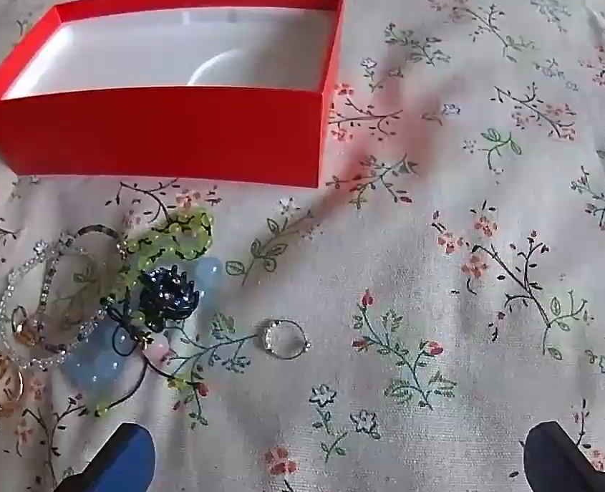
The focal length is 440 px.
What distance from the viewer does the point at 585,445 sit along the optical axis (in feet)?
0.45

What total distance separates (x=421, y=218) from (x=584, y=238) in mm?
86

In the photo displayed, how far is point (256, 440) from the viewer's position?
0.492 ft

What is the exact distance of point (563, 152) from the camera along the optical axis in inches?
8.30

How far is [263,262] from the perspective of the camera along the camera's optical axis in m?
0.19

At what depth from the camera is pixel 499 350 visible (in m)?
0.16

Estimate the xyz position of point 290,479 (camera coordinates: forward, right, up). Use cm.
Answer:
(14.1, -0.6, -8.2)

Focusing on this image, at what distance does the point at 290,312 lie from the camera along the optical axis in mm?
177

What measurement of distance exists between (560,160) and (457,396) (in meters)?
0.14

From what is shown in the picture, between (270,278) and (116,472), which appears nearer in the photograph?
(116,472)

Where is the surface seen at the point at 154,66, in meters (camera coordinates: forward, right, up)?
(0.205, -0.077, 0.093)

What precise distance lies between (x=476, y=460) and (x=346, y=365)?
62 millimetres

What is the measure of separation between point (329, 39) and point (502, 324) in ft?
0.50

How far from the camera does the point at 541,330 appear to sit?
0.539 feet

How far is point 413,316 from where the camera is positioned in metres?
0.17

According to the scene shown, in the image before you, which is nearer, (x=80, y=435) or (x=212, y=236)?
(x=80, y=435)

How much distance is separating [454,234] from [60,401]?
184 mm

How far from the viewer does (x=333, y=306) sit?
17.6 centimetres

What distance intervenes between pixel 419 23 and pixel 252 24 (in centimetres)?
12.4

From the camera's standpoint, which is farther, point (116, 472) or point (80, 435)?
point (80, 435)

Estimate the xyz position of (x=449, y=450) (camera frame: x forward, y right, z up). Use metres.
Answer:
(0.142, 0.053, -0.074)

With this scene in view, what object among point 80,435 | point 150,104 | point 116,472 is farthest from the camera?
point 150,104

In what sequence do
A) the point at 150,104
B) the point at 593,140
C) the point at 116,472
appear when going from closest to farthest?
1. the point at 116,472
2. the point at 150,104
3. the point at 593,140
